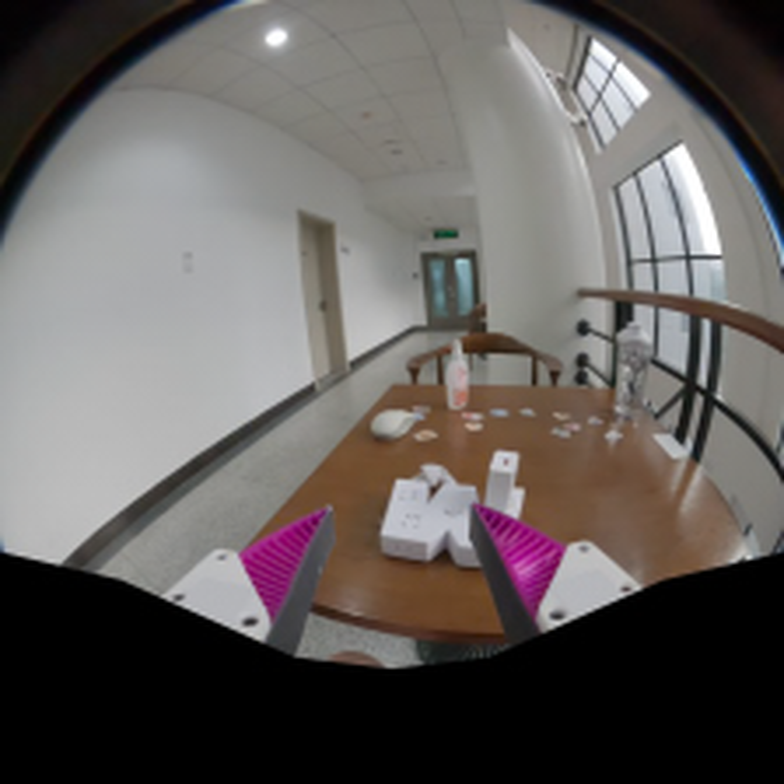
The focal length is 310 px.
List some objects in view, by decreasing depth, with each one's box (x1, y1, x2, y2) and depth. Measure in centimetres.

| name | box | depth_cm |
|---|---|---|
| door | [424, 252, 480, 329] | 712.1 |
| door | [301, 214, 346, 388] | 378.6 |
| wooden chair | [406, 332, 564, 385] | 130.0 |
| white plastic bottle | [444, 340, 469, 410] | 64.4 |
| white computer mouse | [371, 410, 420, 441] | 55.6 |
| clear plastic bottle | [616, 322, 654, 420] | 46.8 |
| white box | [382, 480, 448, 560] | 29.1 |
| white box | [483, 452, 518, 514] | 28.9 |
| white box | [164, 550, 270, 640] | 6.8 |
| white box | [536, 542, 640, 630] | 6.6 |

